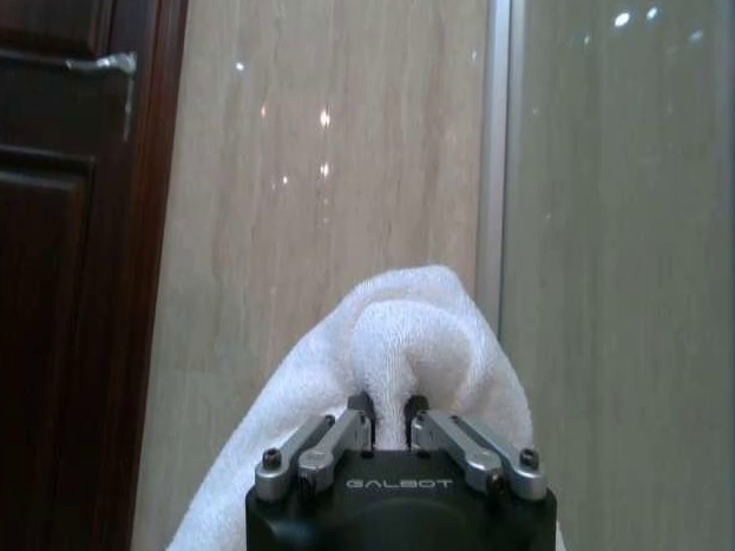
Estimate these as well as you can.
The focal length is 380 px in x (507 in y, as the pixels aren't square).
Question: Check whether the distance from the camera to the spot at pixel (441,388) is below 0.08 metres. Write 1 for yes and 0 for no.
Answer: 0

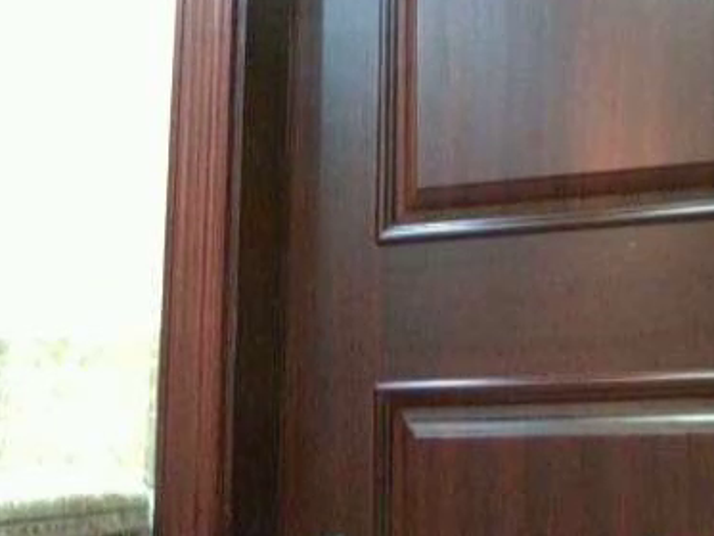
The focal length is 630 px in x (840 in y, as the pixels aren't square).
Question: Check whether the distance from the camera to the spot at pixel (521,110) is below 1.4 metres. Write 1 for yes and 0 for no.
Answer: 1

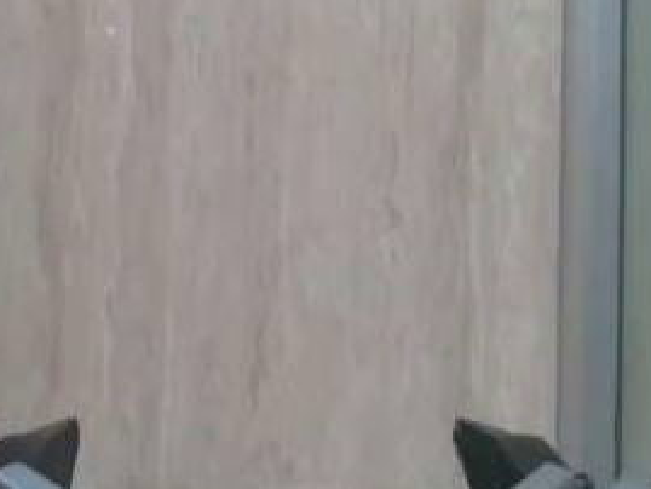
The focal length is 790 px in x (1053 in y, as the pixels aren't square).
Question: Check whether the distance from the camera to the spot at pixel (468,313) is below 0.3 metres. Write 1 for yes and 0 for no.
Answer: 0

